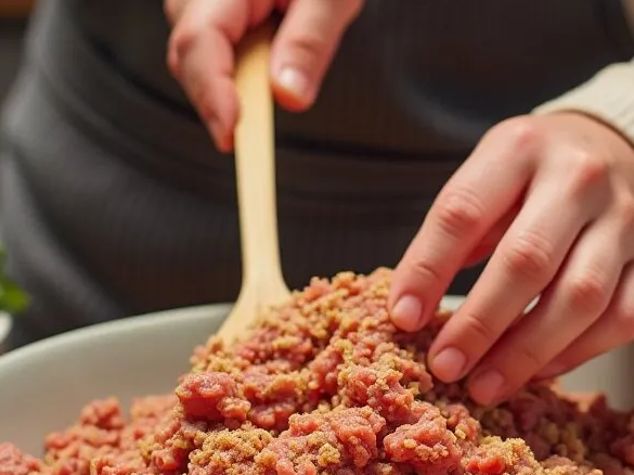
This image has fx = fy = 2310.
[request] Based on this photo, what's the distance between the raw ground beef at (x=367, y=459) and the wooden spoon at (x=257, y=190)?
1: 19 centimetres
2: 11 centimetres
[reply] 1
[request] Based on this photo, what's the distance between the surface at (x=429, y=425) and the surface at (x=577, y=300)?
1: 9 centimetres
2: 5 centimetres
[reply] 1
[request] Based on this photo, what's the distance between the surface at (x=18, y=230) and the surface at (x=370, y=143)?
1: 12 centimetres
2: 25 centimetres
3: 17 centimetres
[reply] 2
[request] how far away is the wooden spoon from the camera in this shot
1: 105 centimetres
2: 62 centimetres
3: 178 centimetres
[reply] 1
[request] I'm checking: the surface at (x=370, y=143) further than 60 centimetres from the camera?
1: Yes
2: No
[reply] 1
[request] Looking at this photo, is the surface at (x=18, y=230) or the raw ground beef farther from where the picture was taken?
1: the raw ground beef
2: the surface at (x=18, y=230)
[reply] 2
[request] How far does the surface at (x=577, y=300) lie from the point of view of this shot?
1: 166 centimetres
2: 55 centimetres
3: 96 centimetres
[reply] 3
